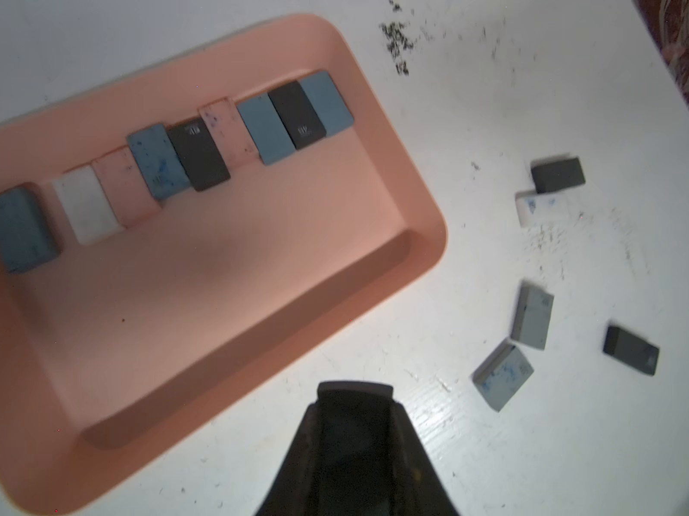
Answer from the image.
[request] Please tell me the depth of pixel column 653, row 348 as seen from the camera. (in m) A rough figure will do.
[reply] 0.25 meters, roughly.
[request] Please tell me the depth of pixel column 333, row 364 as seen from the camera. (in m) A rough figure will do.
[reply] 0.21 meters, roughly.
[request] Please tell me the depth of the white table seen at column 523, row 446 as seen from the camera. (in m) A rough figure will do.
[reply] 0.23 meters, roughly.
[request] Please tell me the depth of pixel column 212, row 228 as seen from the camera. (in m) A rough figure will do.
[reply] 0.21 meters, roughly.
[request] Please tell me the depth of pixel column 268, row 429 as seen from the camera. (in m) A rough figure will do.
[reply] 0.20 meters, roughly.
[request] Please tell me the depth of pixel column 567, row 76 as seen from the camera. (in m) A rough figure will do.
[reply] 0.28 meters, roughly.
